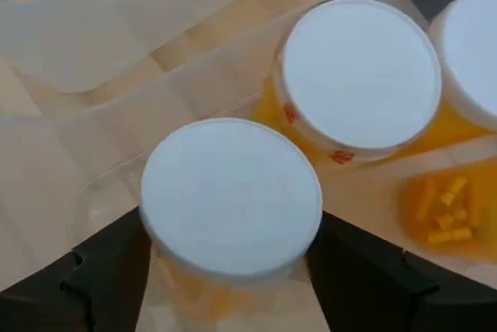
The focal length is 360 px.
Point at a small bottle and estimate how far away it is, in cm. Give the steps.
Location: (349, 102)
Endpoints: (288, 35), (419, 133)
Span in pixels = √((419 − 288)² + (133 − 35)²) = 164 px
Actual span ≈ 4.4 cm
Depth = focal length × actual span ÷ span in pixels = 360 × 4.4 ÷ 164 = 9.7 cm
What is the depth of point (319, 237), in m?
0.09
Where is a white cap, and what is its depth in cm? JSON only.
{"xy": [232, 195], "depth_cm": 8.3}
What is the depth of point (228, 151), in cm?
8.8
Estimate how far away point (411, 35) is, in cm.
10.0
